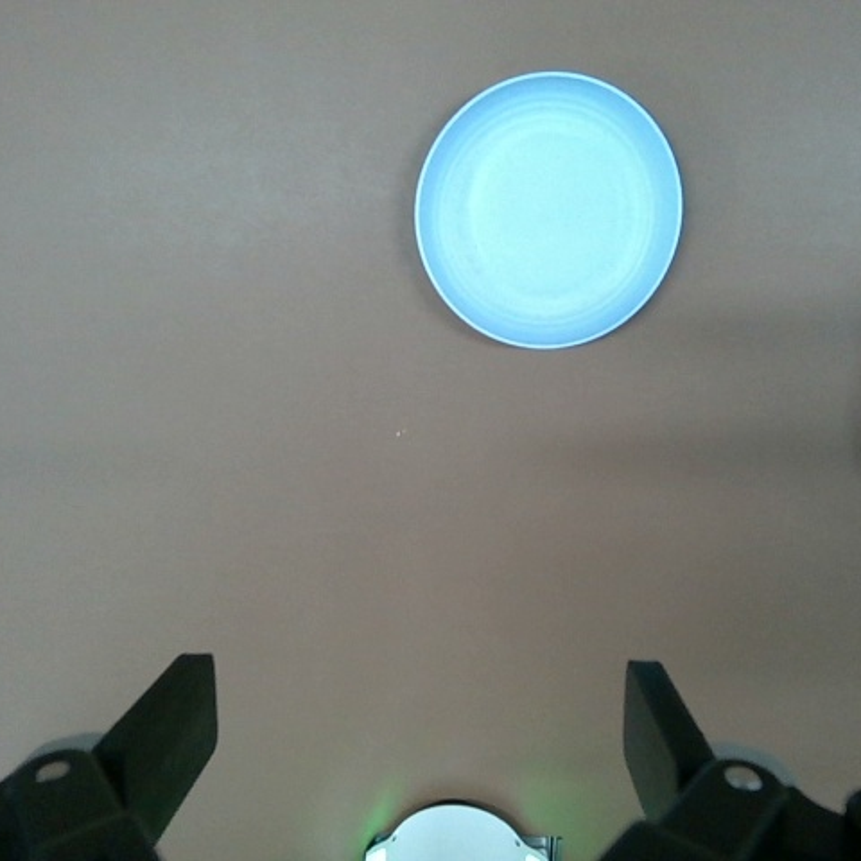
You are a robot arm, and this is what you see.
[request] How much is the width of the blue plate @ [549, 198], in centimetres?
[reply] It measures about 19.7 centimetres.
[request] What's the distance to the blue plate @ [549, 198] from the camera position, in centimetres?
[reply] Depth: 53.3 centimetres.
